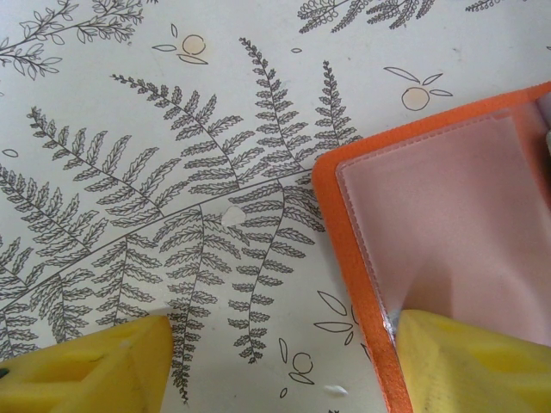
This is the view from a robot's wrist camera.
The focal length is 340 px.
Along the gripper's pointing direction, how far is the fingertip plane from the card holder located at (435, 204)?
1.8 cm.

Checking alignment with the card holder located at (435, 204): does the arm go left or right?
For the card holder located at (435, 204), it's right.

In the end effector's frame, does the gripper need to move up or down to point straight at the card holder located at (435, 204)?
It's up in the gripper's frame.

